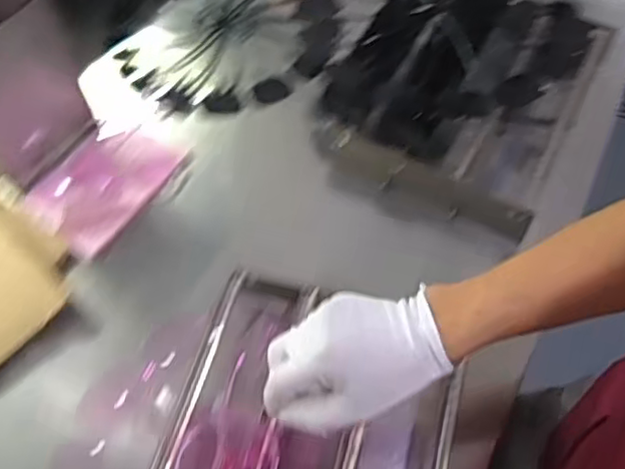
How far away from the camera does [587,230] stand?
17.20 inches

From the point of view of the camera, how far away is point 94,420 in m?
0.655

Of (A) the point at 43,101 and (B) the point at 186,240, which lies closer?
(A) the point at 43,101

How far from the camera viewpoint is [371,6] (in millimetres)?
775

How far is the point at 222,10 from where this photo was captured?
939mm

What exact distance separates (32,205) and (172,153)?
177mm

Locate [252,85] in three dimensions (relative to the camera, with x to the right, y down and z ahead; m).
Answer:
(-0.079, -0.197, 0.848)

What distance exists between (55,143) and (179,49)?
0.232 metres

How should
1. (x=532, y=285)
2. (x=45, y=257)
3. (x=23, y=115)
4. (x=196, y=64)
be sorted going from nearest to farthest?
(x=532, y=285)
(x=45, y=257)
(x=23, y=115)
(x=196, y=64)

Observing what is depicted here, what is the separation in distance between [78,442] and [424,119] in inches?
19.46

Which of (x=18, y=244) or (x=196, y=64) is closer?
(x=18, y=244)

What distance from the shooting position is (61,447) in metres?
0.649

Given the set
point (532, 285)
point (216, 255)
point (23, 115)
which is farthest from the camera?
point (216, 255)

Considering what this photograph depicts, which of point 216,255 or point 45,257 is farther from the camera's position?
point 216,255

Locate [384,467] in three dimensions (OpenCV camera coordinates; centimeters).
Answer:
(6.8, 22.0, 60.3)

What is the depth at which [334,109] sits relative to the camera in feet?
2.422

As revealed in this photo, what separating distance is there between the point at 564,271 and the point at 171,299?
2.055 ft

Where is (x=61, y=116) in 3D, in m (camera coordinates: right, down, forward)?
(-0.319, -0.150, 0.814)

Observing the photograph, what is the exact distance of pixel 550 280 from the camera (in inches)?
17.28

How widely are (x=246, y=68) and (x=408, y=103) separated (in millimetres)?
265

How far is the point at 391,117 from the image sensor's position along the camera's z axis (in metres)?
0.694

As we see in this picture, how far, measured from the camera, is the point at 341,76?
2.336 feet

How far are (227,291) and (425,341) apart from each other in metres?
0.245
